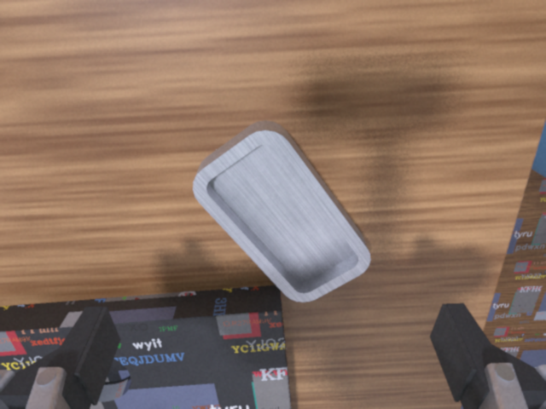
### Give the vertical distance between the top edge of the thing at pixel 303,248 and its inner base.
approx. 1 cm

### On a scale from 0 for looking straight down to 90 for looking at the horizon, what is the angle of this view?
approx. 28 deg

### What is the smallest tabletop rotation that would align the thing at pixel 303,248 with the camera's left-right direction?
approx. 54 deg

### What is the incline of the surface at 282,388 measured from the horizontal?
approx. 0 deg

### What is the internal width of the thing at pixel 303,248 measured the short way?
approx. 4 cm

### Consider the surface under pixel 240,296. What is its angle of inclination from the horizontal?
approx. 90 deg

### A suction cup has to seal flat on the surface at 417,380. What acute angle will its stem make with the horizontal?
approx. 90 deg

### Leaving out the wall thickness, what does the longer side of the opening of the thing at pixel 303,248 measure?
approx. 8 cm

